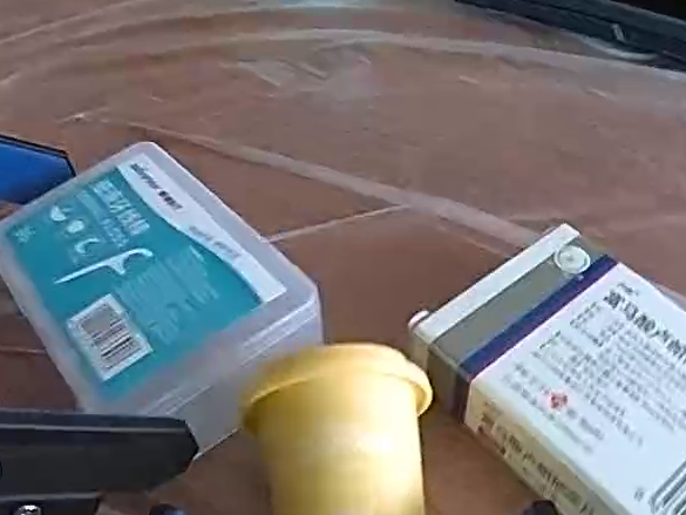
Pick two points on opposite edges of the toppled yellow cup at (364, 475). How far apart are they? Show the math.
Real span ≈ 2.8 cm
Opposite edges: (265, 475), (423, 475)
Span in the image = 423 - 265 = 158 px
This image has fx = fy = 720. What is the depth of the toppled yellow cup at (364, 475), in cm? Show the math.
Depth = focal length · real span / span in the image = 720 · 2.8 / 158 = 12.8 cm
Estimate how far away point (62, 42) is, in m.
0.28
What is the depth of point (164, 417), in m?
0.13
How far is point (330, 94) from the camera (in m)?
0.23
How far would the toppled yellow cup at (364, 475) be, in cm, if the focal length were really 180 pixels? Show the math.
Depth = focal length · real span / span in the image = 180 · 2.8 / 158 = 3.2 cm
